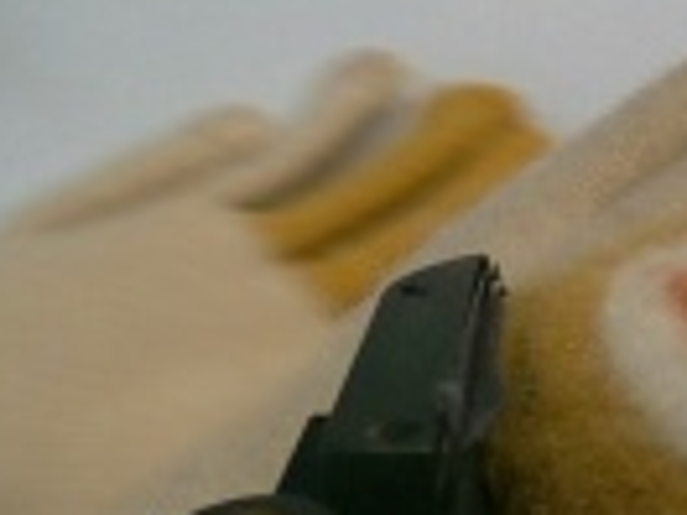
point (153,91) z-depth (mm): 291
point (184,413) z-depth (mm): 222
point (392,7) z distance from camera (mm): 295
